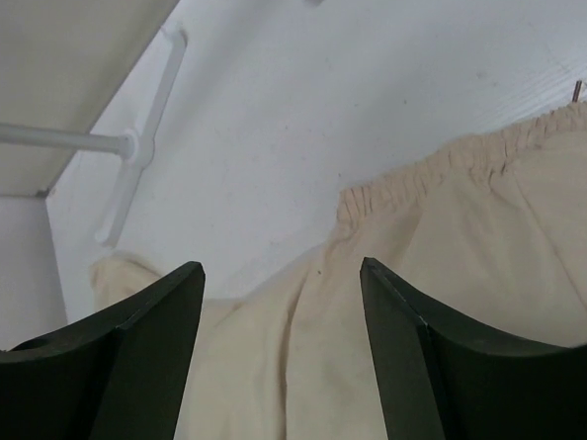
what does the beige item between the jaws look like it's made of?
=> It looks like it's made of soft fabric.
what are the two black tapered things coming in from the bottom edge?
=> gripper fingers
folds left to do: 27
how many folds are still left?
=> There are 27 folds left to do.
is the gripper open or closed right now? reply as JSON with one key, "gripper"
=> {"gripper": "open"}
For the gathered waistband at (471, 155) and the point at (414, 350), how much farther from the camera is the first? I need it in inches. Number only.
=> 8.1
